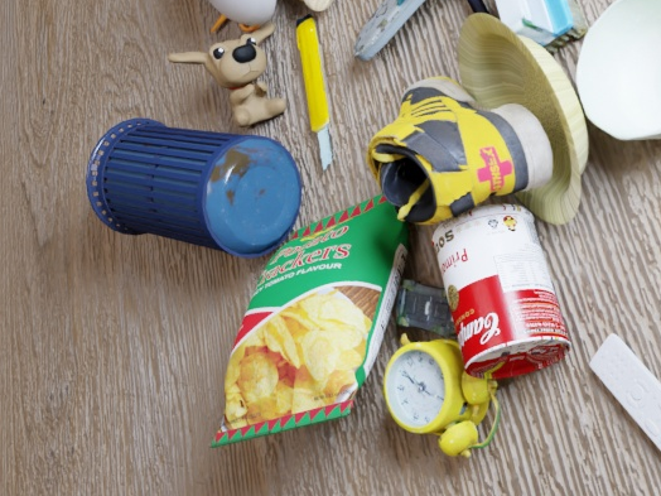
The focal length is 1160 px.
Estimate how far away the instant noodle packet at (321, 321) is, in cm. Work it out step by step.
Edge pixels: (384, 198), (211, 445)
Actual size ~ 28.4 cm
Size in the image = sqrt((384 - 211)**2 + (445 - 198)**2) = 302 px
Depth = focal length * actual size / size in the image = 1160 * 28.4 / 302 = 109.1 cm
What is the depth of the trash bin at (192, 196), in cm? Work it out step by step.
Edge pixels: (86, 166), (299, 209)
Actual size ~ 24.1 cm
Size in the image = sqrt((299 - 86)**2 + (209 - 166)**2) = 217 px
Depth = focal length * actual size / size in the image = 1160 * 24.1 / 217 = 128.8 cm
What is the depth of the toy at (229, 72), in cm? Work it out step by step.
Edge pixels: (167, 59), (274, 26)
Actual size ~ 12.7 cm
Size in the image = sqrt((274 - 167)**2 + (59 - 26)**2) = 112 px
Depth = focal length * actual size / size in the image = 1160 * 12.7 / 112 = 131.5 cm
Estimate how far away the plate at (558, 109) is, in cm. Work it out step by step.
Edge pixels: (471, 15), (572, 220)
Actual size ~ 18.7 cm
Size in the image = sqrt((572 - 471)**2 + (220 - 15)**2) = 229 px
Depth = focal length * actual size / size in the image = 1160 * 18.7 / 229 = 94.7 cm
